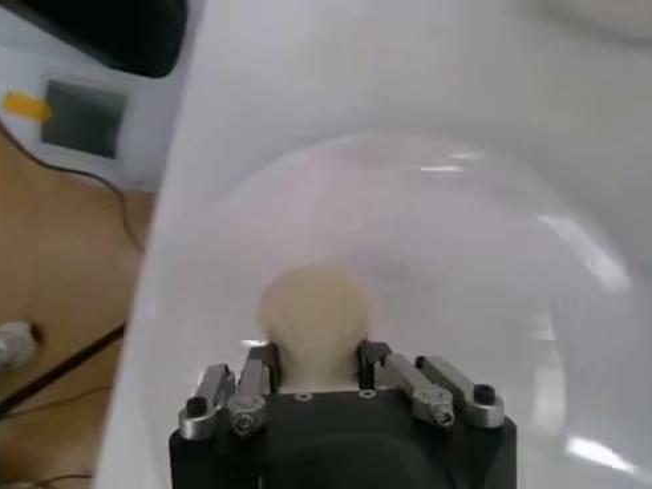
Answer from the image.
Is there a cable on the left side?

Yes, there is.

Depth to the plate at column 466, row 238, please. (in inches)

11.6 in.

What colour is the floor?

The floor is a tan brown.

Depth order question: does pixel column 454, row 293 come after pixel column 413, row 452 going away from the camera? Write 1 for yes and 0 for no.

1

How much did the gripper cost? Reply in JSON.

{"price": null, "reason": "The photo can't show what the gripper cost."}

What is the true 3D distance from the plate at column 466, row 238 to pixel column 454, row 293? (in inches)

1.4 in.

Is the held baozi at column 314, row 308 farther from the camera than pixel column 426, row 460, or is it the other way around?

The held baozi at column 314, row 308.

